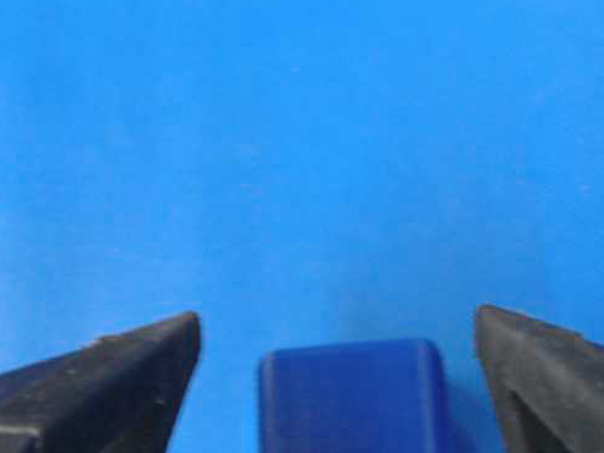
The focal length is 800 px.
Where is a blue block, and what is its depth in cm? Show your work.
Location: (354, 442)
Opposite edges: (260, 452), (448, 439)
Size in the image = sqrt((448 - 260)^2 + (452 - 439)^2) = 188 px
True size: about 3.6 cm
Depth = focal length * true size / size in the image = 800 * 3.6 / 188 = 15.3 cm
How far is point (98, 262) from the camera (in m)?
0.226
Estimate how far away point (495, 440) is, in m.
0.195
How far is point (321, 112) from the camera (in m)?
0.232
